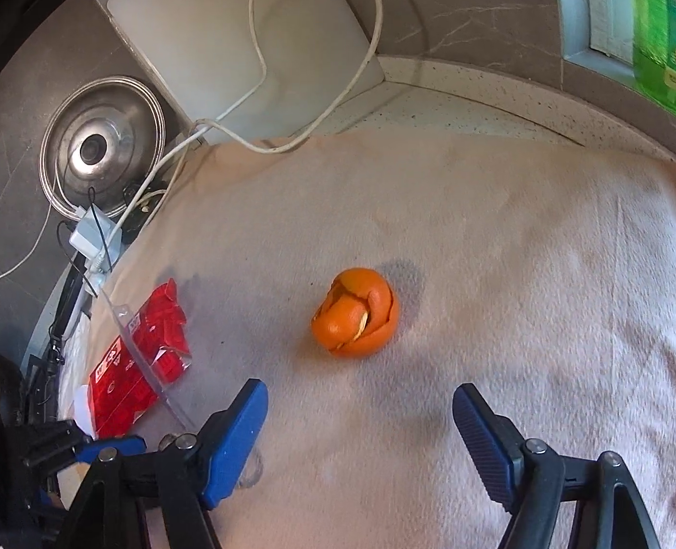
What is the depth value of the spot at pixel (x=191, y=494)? approximately 2.0 inches
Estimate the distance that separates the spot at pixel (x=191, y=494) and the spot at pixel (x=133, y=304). approximately 12.6 inches
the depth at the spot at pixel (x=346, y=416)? approximately 5.6 inches
